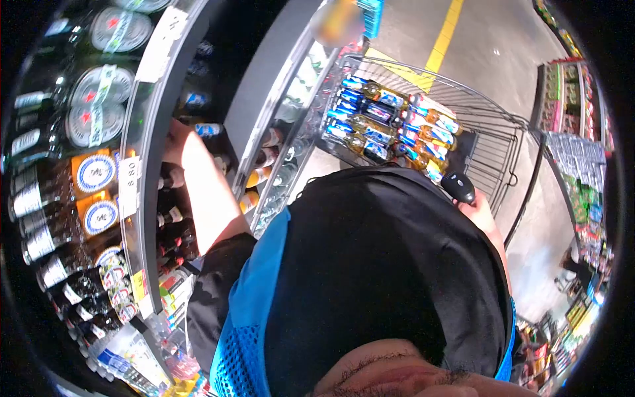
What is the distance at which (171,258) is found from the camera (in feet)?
1.602

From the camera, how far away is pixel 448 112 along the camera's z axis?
0.691 metres

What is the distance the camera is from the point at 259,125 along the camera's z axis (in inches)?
20.32

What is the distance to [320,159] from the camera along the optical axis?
138.4 cm

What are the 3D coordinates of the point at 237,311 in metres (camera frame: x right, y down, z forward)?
(-0.075, 0.114, 0.182)

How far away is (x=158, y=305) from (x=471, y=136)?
4.004 ft

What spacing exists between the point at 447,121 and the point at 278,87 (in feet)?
2.244

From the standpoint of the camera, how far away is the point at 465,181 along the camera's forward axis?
0.356 m

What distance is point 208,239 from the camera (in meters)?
0.367

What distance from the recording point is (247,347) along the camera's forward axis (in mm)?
153

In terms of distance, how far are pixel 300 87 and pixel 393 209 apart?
0.682 metres

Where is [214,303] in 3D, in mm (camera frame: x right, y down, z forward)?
(-106, 112, 190)

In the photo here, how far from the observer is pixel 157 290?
0.335 meters

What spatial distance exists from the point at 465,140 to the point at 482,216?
0.515 meters

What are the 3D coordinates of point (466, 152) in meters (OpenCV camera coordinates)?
(0.657, -0.214, 0.641)

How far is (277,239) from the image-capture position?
26.1cm
